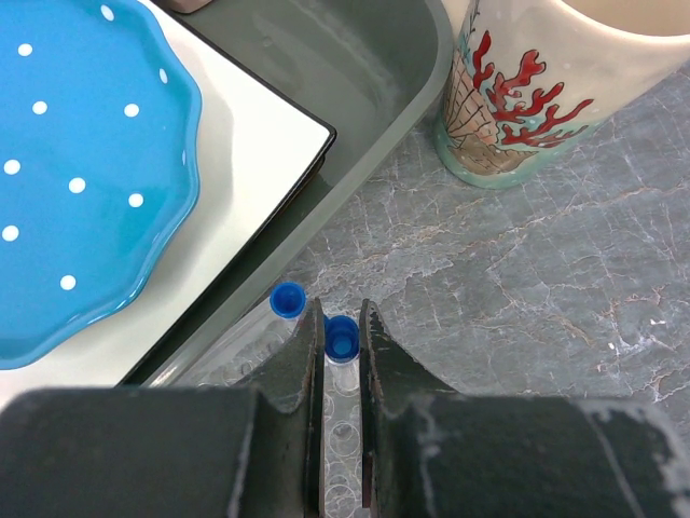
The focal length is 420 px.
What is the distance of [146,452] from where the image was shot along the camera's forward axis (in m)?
0.03

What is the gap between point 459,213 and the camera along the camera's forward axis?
0.864ft

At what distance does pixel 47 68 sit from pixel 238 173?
106 mm

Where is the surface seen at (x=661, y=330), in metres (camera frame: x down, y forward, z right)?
(0.042, 0.251, 0.186)

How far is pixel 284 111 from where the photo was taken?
0.23m

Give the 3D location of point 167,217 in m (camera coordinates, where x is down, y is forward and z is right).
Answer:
(-0.020, 0.193, -0.084)

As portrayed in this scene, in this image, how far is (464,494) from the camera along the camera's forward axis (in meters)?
0.03

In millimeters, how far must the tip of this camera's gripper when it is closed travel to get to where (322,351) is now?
44

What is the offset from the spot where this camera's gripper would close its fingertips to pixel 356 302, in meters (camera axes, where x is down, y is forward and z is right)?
(0.006, 0.097, 0.005)

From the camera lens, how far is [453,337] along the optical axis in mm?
244

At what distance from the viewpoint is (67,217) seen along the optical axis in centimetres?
19.9

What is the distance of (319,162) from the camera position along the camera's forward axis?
9.10 inches

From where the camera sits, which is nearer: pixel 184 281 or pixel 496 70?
pixel 496 70

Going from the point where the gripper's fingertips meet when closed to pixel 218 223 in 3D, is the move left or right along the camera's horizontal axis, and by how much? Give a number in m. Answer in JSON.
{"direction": "left", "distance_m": 0.067}

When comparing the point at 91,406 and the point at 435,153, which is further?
the point at 435,153

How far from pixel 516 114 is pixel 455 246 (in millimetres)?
91

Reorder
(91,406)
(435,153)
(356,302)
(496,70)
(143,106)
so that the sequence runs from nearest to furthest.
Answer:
(91,406), (496,70), (143,106), (356,302), (435,153)

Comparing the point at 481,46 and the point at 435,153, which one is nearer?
the point at 481,46

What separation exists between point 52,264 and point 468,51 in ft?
0.70

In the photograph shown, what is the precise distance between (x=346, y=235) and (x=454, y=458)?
22.7 centimetres

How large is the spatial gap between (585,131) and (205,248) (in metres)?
0.19

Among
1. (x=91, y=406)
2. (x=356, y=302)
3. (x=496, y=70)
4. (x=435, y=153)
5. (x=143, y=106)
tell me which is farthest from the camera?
(x=435, y=153)

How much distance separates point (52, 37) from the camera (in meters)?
0.21

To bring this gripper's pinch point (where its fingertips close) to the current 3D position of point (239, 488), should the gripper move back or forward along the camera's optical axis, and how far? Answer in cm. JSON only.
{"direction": "back", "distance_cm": 10.9}

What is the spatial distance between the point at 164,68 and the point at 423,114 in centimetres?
12.8

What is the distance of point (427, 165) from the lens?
0.888 ft

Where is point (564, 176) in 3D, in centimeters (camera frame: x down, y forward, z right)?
(-5.5, 27.3, 13.9)
